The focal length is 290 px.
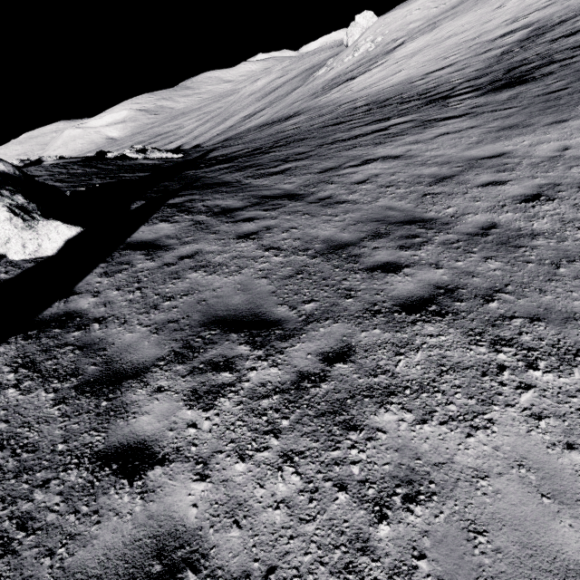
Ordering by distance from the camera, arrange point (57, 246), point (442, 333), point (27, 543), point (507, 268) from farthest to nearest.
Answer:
point (57, 246), point (507, 268), point (442, 333), point (27, 543)

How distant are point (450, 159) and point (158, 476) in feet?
32.3

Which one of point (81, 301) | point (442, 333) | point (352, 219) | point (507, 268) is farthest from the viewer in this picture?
point (352, 219)

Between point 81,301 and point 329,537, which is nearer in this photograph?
point 329,537

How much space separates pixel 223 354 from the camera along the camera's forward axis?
3650 mm

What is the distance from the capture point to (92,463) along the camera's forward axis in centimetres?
279

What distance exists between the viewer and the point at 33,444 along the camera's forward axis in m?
2.99

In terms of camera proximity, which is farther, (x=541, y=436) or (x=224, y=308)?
(x=224, y=308)

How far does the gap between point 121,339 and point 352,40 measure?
2319 inches

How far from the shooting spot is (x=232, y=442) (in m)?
2.78

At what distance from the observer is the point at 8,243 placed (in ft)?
22.3

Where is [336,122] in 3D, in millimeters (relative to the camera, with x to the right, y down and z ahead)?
(2965, -10621, 18422)

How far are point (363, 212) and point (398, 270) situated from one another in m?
2.72

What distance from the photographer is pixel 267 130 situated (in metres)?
28.7

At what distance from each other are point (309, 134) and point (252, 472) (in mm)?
18101

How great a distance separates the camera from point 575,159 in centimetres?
658

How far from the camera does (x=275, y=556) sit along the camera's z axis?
2100mm

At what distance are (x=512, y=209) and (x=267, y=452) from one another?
6.20 metres

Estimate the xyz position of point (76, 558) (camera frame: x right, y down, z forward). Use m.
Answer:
(-1.63, 2.05, 2.21)

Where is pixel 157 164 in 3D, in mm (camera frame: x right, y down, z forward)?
(-9335, -8825, 20391)

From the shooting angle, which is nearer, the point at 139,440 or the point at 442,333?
the point at 139,440

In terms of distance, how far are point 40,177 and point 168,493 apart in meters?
21.2

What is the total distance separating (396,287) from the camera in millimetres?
4254
